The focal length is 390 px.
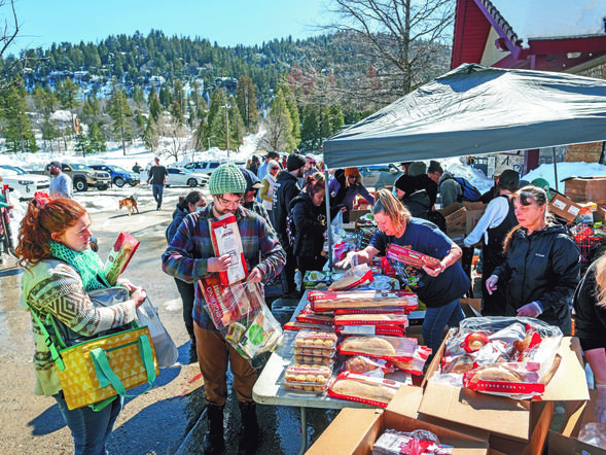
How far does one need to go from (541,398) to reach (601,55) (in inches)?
493

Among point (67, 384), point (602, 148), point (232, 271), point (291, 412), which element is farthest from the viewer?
point (602, 148)

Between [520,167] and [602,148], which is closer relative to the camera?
[602,148]

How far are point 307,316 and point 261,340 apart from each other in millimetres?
350

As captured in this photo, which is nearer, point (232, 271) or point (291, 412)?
point (232, 271)

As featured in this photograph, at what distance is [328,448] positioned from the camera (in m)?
1.55

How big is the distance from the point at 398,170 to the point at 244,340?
22.6 m

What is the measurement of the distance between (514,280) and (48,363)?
313 centimetres

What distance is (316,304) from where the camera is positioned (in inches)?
107

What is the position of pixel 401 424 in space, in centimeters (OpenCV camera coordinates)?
(43, 85, 169)

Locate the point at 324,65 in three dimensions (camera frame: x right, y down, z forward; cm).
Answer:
(94, -696, 1691)

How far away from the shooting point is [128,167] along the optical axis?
61.6 metres

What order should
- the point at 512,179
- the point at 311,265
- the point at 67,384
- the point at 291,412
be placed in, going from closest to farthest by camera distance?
the point at 67,384 → the point at 291,412 → the point at 512,179 → the point at 311,265

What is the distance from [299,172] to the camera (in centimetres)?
640

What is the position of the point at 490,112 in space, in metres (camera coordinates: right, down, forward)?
(2.00, -1.22, 4.14)

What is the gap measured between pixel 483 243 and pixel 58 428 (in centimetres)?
465

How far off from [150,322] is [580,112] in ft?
13.5

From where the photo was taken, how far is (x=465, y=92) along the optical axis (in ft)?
15.9

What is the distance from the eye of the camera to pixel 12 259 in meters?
8.62

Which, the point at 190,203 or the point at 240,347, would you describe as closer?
the point at 240,347

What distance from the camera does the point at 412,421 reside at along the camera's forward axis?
5.41 feet

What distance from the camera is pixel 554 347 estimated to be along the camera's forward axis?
1962 millimetres

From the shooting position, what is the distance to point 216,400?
291 cm
